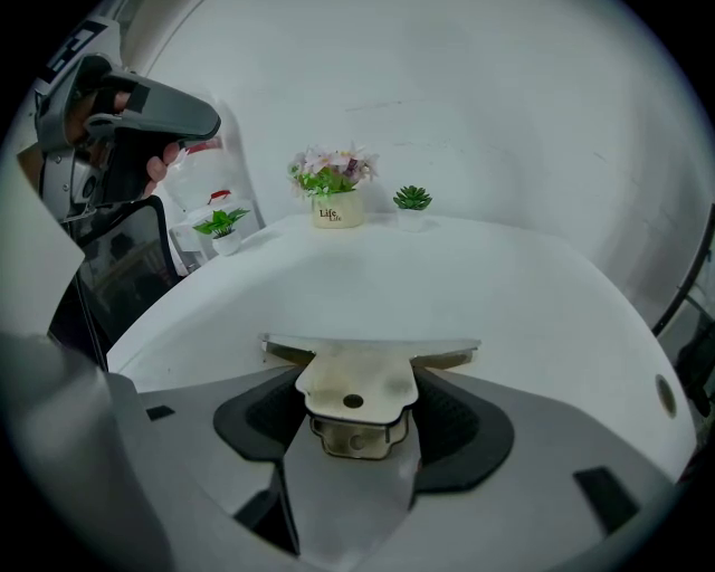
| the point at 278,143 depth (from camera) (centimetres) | 45 |
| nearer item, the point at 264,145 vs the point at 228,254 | point at 228,254 |
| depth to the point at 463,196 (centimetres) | 41 |
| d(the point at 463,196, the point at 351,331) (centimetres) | 49 |
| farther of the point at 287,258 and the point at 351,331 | point at 287,258 |
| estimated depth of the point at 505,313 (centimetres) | 14 |
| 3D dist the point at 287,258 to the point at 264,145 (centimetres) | 55 |
